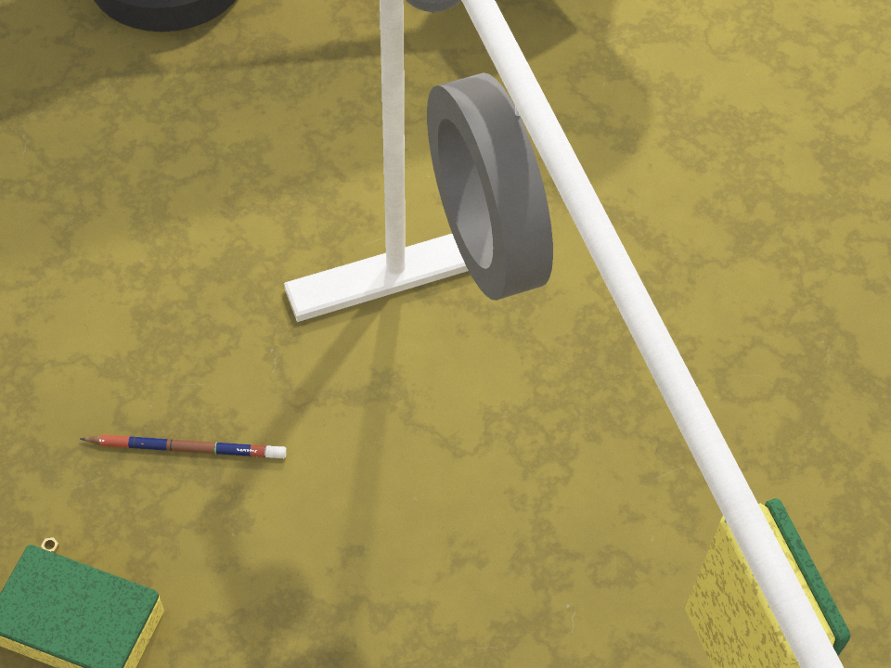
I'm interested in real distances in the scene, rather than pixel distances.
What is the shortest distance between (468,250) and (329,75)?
0.486 metres

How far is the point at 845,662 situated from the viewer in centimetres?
99.0

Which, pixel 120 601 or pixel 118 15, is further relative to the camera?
pixel 118 15

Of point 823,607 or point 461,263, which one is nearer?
point 823,607

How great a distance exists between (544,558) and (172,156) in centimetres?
42.8

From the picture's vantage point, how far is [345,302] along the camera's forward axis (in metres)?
1.116

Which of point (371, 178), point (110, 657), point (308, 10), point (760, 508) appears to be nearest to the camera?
point (760, 508)

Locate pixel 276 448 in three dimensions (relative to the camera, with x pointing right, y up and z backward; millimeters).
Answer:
(-114, -77, -1054)

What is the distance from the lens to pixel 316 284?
3.672ft

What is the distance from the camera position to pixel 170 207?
1.168 meters

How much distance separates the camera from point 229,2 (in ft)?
4.153

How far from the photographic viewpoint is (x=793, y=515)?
1043 mm

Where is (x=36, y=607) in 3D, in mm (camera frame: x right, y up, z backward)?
(-253, -169, -968)

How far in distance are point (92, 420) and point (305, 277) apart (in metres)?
0.181

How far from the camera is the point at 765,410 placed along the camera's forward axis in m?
1.085

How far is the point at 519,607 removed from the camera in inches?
39.59

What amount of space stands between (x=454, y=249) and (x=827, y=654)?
0.620 metres
